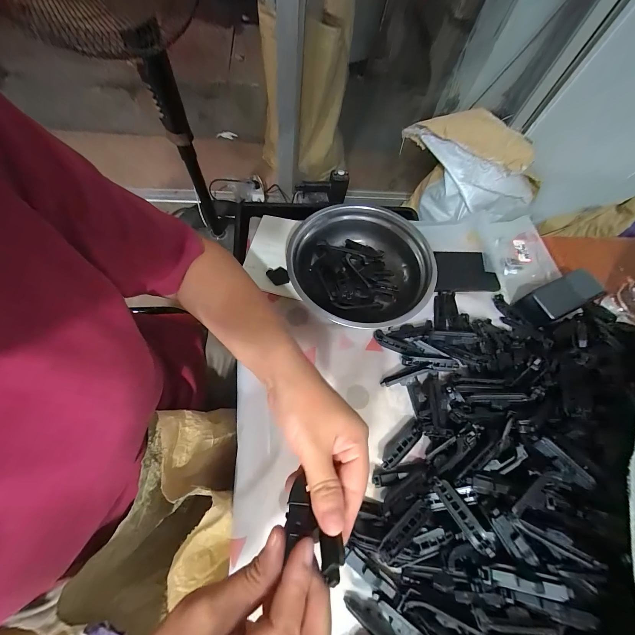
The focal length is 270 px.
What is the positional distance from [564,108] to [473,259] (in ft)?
2.862

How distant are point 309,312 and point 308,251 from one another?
9.8 cm

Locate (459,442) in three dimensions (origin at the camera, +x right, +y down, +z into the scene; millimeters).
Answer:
(165, 144, 316)

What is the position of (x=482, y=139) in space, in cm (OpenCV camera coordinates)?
(54.0, -58.3, 89.2)

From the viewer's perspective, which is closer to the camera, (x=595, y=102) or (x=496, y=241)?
(x=496, y=241)

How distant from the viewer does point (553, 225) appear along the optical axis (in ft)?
2.517

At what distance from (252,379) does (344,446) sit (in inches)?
6.87

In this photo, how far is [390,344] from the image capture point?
39.8cm

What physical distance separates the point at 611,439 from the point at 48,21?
0.912 m

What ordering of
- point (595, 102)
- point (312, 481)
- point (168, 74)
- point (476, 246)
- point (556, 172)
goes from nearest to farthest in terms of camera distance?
point (312, 481) → point (476, 246) → point (168, 74) → point (595, 102) → point (556, 172)

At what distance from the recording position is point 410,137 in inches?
37.15

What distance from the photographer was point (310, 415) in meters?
0.192

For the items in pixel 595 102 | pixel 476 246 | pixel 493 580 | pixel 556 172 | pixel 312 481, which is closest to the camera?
pixel 312 481

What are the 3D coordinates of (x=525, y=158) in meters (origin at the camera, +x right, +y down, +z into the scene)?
(0.665, -0.509, 0.872)

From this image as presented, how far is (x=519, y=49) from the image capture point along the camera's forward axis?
871 mm

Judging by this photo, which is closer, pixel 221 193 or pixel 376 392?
pixel 376 392

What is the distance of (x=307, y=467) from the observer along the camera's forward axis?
186mm

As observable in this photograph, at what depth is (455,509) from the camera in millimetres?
293

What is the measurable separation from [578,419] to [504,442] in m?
0.086

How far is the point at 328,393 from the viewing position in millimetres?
208

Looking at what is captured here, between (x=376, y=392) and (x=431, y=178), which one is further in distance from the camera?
(x=431, y=178)

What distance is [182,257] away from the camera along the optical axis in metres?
0.272

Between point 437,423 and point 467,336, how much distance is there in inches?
5.32
